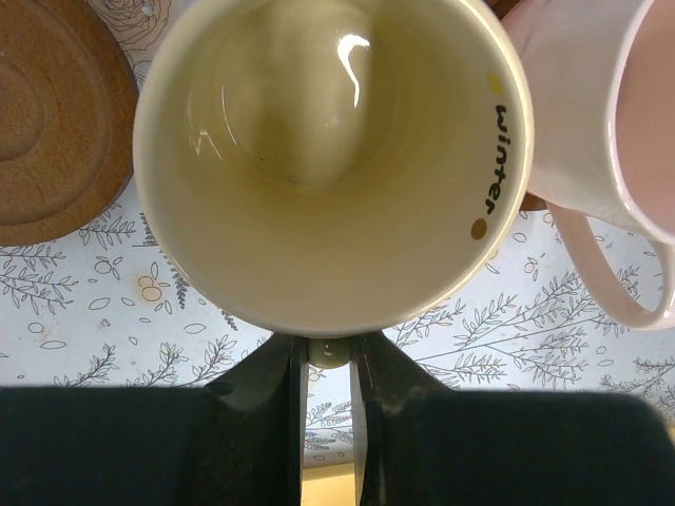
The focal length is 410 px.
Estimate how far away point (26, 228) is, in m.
0.17
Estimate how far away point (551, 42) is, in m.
0.12
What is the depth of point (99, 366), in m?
0.20
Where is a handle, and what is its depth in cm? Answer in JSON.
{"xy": [619, 306], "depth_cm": 15.5}
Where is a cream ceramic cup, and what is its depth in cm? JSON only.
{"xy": [333, 148], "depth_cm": 16.4}
